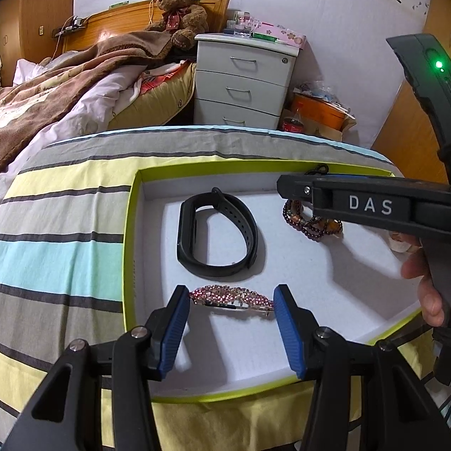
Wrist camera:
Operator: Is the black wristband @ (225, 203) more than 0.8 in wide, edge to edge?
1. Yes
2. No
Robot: 1.
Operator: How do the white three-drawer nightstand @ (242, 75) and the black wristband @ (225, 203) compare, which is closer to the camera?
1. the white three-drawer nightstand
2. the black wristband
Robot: 2.
